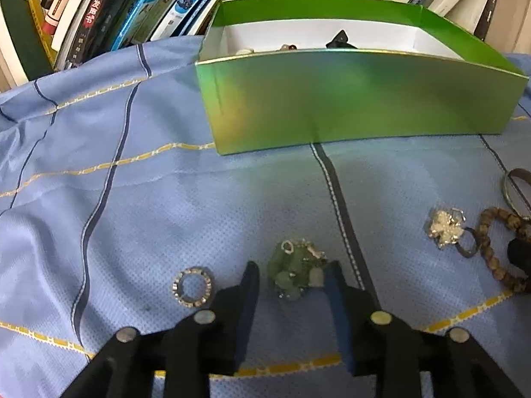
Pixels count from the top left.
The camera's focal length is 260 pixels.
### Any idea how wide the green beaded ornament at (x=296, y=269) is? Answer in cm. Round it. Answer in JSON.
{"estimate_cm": 2}

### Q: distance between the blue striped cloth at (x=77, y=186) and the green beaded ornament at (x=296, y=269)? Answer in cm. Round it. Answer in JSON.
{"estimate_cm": 20}

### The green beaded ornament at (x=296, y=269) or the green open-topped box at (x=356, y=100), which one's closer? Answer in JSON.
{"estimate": "green beaded ornament"}

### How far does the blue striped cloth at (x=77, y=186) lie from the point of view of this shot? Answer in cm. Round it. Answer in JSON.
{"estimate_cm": 17}

